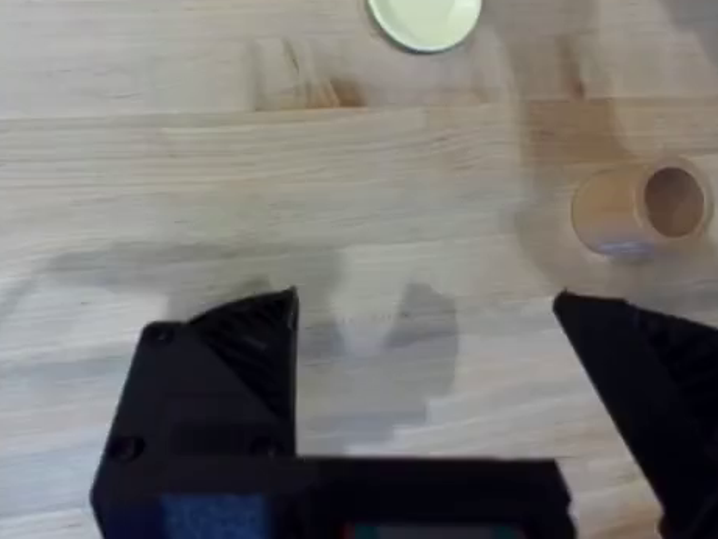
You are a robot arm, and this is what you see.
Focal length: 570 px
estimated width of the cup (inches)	2
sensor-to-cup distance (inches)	14
